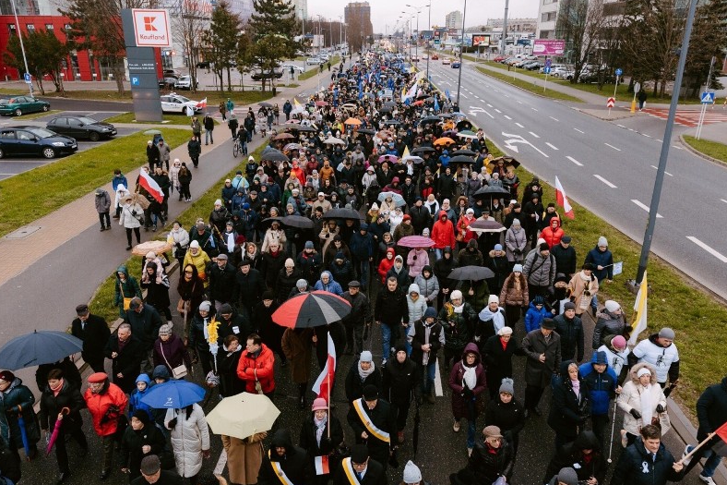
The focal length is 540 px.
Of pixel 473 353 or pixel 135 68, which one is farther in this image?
pixel 135 68

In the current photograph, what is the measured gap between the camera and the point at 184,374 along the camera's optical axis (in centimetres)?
761

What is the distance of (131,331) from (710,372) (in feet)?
31.5

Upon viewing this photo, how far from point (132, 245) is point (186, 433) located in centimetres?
1004

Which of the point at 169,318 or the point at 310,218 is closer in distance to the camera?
the point at 169,318

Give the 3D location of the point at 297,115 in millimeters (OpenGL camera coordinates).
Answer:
(-3566, 6879, -28778)

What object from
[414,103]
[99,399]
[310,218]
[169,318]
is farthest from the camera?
[414,103]

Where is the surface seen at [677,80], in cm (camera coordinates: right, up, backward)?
(663, 341, -1136)

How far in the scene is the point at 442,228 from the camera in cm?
1214

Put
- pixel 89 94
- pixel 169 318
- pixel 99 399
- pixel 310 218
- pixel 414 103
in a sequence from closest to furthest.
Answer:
pixel 99 399
pixel 169 318
pixel 310 218
pixel 414 103
pixel 89 94

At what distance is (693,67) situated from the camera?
1869 inches

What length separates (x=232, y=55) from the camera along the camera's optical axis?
54365 mm

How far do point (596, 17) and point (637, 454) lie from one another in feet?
222

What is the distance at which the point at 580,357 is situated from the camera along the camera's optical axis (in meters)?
8.54

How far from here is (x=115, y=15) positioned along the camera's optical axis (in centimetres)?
5083

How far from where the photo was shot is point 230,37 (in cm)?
5273

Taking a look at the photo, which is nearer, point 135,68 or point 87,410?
point 87,410

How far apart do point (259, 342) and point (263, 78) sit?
50.9 metres

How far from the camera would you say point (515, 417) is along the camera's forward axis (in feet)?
21.8

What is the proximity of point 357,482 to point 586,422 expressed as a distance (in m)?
3.72

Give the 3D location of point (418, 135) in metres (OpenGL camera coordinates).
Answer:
(2.27, 4.43, -22.11)

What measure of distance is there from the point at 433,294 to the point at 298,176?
7.66 metres

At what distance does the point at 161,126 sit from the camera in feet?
120
